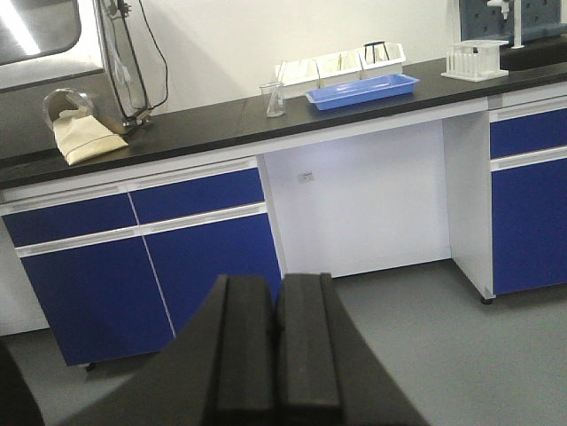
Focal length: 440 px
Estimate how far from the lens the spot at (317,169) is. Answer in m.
about 1.62 metres

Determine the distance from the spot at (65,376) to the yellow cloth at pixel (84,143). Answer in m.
about 0.86 metres

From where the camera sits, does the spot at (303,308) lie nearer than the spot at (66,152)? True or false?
true

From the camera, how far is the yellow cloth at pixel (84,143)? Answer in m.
about 1.28 metres

